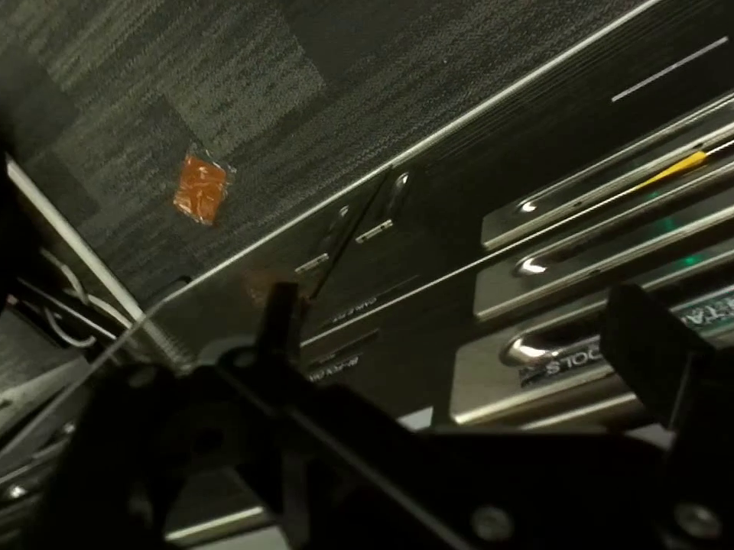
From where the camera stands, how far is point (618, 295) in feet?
0.505

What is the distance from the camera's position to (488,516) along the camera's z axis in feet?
0.226

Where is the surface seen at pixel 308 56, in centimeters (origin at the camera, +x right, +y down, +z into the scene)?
(-10.9, -40.6, 103.7)

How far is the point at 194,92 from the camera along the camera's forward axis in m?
1.108

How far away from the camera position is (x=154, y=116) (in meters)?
1.146

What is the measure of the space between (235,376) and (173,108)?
114.3cm

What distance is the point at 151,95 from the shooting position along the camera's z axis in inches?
44.34

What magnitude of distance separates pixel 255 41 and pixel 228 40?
55 millimetres

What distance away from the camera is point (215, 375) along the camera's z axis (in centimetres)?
11.3

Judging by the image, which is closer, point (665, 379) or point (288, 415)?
point (288, 415)

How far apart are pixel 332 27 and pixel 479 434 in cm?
103.0

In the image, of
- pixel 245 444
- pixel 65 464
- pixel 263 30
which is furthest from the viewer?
pixel 263 30

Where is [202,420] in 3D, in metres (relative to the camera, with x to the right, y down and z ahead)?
(-0.033, 0.029, 0.112)

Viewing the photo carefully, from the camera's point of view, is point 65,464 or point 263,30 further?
point 263,30

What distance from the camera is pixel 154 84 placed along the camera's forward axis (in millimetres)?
1115

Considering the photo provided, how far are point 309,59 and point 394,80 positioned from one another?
0.165 meters

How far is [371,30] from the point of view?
3.274 feet
